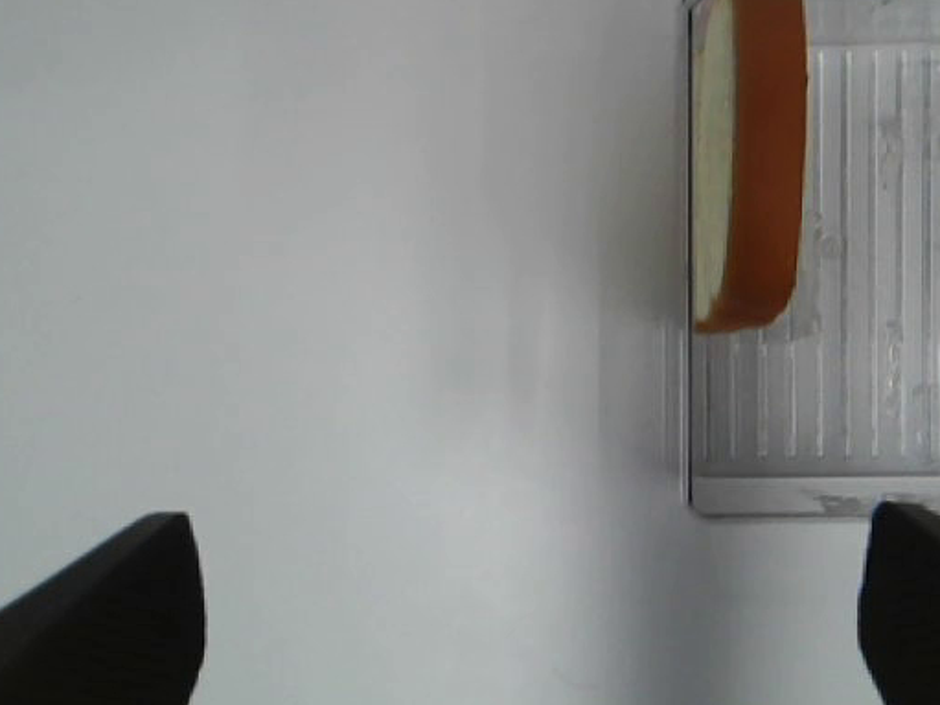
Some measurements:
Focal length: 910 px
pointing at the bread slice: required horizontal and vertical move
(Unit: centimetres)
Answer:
6.1 centimeters to the right / 4.1 centimeters up
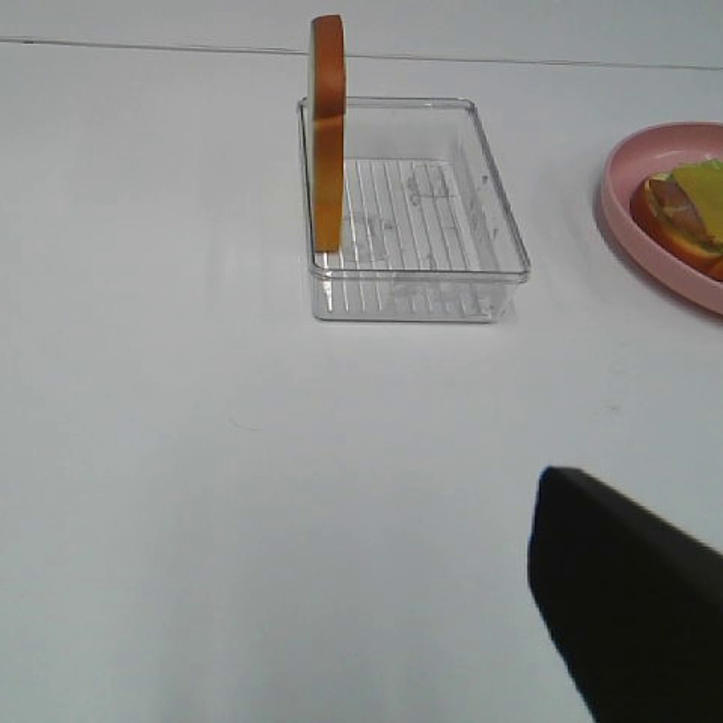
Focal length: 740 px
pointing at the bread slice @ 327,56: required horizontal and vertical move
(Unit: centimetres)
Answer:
4.7 centimeters to the right / 6.6 centimeters up
